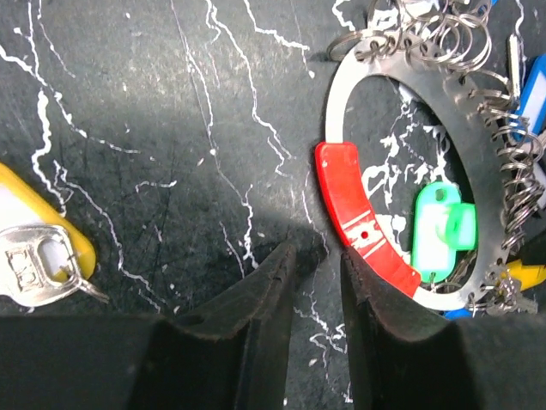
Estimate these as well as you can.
1. Seen by the camera, which item is not farther right, the small blue-tagged key at 539,88 or the silver key at 9,272?
A) the silver key B) the small blue-tagged key
A
2. To push the small blue-tagged key at 539,88 toward the silver key at 9,272, should I put my hand on the left or right side of the small blue-tagged key at 539,88, as seen from the camera?
A) right B) left
A
3. Flicking between left and right images of a stereo camera here, which would appear to jump more: the small blue-tagged key at 539,88 or the yellow plastic tag at 3,205?
A) the small blue-tagged key B) the yellow plastic tag
B
4. Moving the yellow plastic tag at 3,205 away from the photo's centre by pushing: which side is the pusher on, right or left?
A) left B) right
B
5. If a hook dragged the yellow plastic tag at 3,205 horizontally until it reached the nearer side edge of the picture, would it move left or right?
A) right B) left
B
